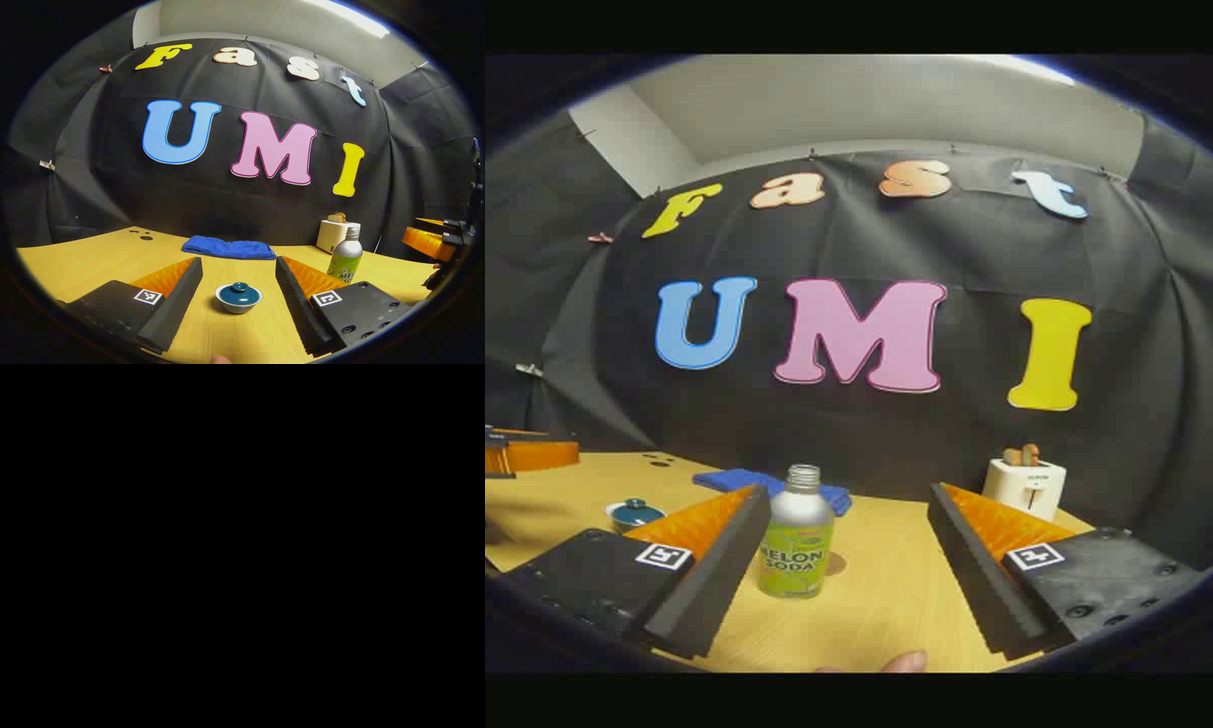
**Question:** For the log: distance between the white toaster located at (336, 233) and the folded blue cloth located at (228, 247)? Report lengths in inches.
**Answer:** 19.0 inches

**Question:** How much farther than the spot at (135, 265) is the folded blue cloth located at (228, 247) from the camera? Report lengths in inches.
**Answer:** 11.6 inches

**Question:** How far apart, point to point, are the small teacup located at (238, 298) and the spot at (236, 160)? Report lengths in inches.
**Answer:** 23.1 inches

**Question:** What's the z-distance of the small teacup located at (238, 298) from the camera? Report lengths in inches.
**Answer:** 7.8 inches

**Question:** Could you estimate how far the white toaster located at (336, 233) is from the camera? Report lengths in inches.
**Answer:** 24.2 inches

**Question:** What distance is there between the spot at (349, 160) and the spot at (176, 103)? Report lengths in inches.
**Answer:** 37.0 inches

**Question:** Range to the spot at (238, 74)? Report lengths in inches.
**Answer:** 27.4 inches

